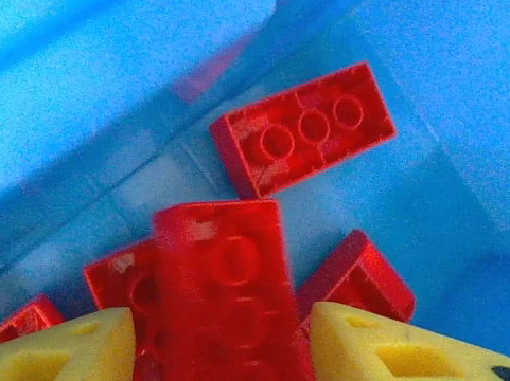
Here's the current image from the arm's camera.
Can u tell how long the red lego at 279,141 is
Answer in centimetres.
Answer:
Approximately 6.7 centimetres
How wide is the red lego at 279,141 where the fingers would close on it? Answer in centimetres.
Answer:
Approximately 3.2 centimetres
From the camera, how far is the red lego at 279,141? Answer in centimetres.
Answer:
Approximately 15.1 centimetres
